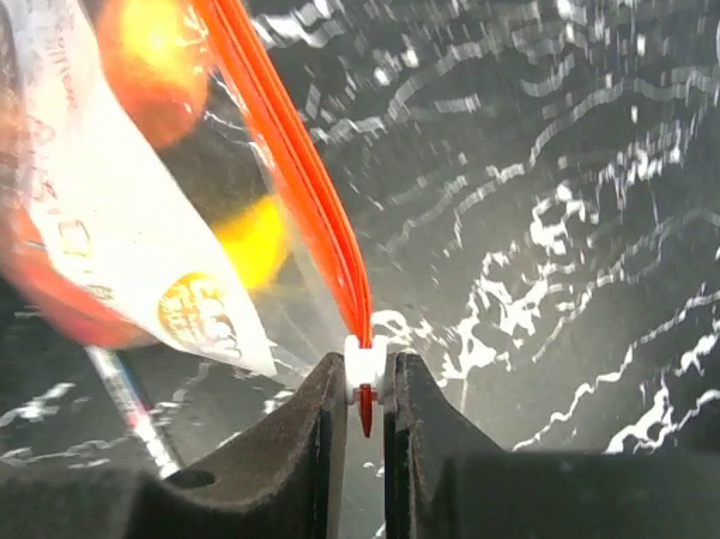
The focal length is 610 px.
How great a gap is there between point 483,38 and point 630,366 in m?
0.220

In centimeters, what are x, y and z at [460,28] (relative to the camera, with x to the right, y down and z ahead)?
(6.2, -14.9, 38.0)

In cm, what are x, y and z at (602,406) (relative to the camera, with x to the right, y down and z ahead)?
(14.3, 8.0, 34.7)

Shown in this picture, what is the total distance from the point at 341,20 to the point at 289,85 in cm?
5.3

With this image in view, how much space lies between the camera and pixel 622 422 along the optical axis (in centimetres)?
34.6

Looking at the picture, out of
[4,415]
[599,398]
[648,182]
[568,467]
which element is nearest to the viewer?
[568,467]

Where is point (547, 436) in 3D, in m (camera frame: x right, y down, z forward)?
(0.108, 0.097, 0.341)

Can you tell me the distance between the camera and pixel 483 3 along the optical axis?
384 millimetres

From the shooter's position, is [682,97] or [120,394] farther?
[682,97]

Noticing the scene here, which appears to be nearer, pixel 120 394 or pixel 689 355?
pixel 120 394

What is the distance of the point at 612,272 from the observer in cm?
36.1

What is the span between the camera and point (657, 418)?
1.141ft

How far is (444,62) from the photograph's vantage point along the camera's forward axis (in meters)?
0.375

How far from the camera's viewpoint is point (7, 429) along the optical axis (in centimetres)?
32.2

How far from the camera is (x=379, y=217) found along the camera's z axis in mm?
356

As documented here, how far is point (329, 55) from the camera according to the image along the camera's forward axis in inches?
14.57

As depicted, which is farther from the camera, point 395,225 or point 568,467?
point 395,225

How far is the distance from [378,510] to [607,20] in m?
0.335

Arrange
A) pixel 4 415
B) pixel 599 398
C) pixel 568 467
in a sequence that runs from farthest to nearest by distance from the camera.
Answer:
pixel 599 398, pixel 4 415, pixel 568 467

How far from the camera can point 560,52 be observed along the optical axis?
0.383 meters

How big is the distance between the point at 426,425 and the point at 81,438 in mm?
285

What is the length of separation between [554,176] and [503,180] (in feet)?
0.107

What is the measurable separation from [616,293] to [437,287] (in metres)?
0.110
